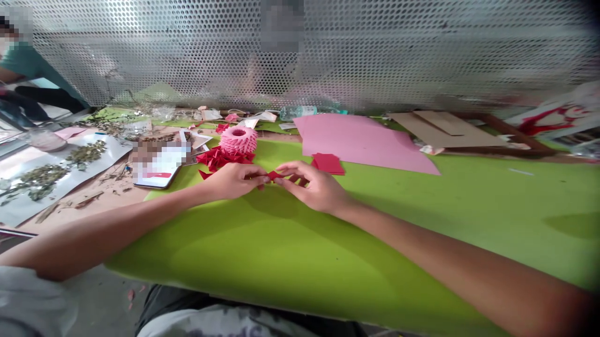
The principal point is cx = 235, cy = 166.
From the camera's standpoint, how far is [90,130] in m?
0.479

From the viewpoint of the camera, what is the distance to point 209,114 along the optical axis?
51.7cm

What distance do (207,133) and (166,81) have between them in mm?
651

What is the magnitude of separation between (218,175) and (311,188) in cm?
15.0

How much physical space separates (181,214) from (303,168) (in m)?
0.220

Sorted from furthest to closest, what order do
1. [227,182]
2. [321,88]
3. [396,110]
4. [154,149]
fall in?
[321,88]
[396,110]
[154,149]
[227,182]

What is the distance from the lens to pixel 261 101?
64.3cm

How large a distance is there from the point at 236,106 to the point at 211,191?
513mm

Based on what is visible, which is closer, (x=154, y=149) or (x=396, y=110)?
(x=154, y=149)

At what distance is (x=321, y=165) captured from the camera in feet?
1.150

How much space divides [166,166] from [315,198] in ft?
1.001

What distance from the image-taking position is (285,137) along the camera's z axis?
1.487ft

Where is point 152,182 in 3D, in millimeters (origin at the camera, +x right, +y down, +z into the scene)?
(-170, 44, 306)

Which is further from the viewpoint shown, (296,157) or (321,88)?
(321,88)

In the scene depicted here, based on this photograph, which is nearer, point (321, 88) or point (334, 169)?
point (334, 169)

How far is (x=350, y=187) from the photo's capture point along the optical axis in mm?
312

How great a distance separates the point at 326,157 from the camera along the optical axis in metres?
0.375

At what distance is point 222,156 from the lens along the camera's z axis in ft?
1.156

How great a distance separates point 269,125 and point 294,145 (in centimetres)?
13.2

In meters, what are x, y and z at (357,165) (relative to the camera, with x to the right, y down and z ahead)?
(0.290, -0.002, 0.353)

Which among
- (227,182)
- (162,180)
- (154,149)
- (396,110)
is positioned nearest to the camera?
(227,182)

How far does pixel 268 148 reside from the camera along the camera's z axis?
0.410 m

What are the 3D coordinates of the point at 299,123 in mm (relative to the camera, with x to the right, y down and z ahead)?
(203, -177, 470)
